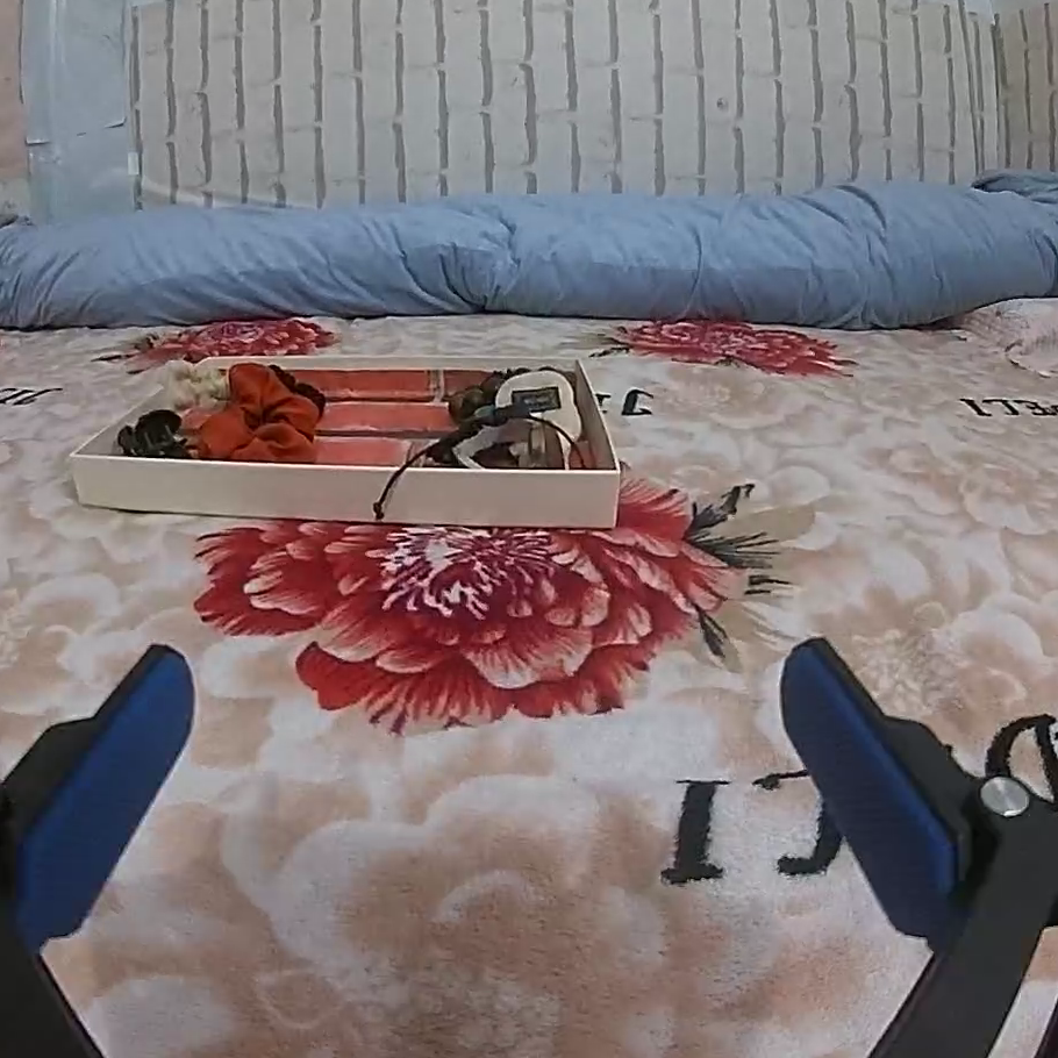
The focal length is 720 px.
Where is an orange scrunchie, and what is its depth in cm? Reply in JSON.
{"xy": [271, 424], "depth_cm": 43.1}
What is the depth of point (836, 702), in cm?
8.7
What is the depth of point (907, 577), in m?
0.32
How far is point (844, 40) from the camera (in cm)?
114.4
